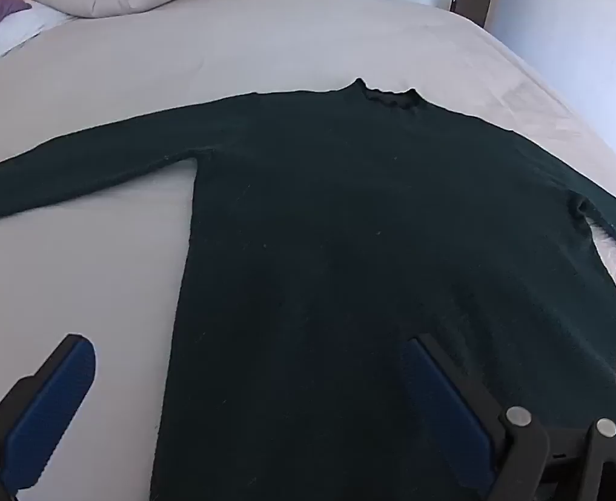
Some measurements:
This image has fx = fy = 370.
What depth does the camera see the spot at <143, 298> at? approximately 11 inches
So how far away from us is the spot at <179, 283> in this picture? approximately 11 inches
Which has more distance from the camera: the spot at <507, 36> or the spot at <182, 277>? the spot at <507, 36>
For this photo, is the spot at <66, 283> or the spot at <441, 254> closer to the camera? the spot at <66, 283>
